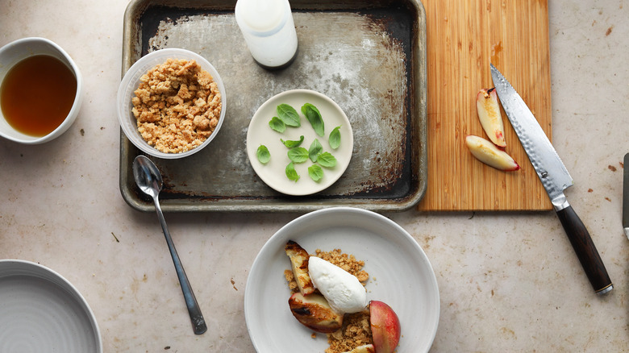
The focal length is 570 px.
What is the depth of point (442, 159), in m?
0.631
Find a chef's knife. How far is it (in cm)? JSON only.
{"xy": [552, 179], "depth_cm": 62.9}
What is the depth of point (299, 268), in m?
0.600
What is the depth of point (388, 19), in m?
0.638
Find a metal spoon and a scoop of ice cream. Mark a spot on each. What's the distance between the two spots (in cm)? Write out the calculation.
Metal spoon: pixel (152, 189), depth ≈ 62.0 cm
Scoop of ice cream: pixel (337, 286), depth ≈ 57.6 cm
Gap across the image ≈ 22.0 cm
Depth gap = 62.0 - 57.6 = 4.4 cm
Total distance = √(gap across the image² + depth gap²) = √(22.0² + 4.4²) = 22.4 cm
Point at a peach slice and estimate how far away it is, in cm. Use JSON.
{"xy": [490, 116], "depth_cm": 62.6}
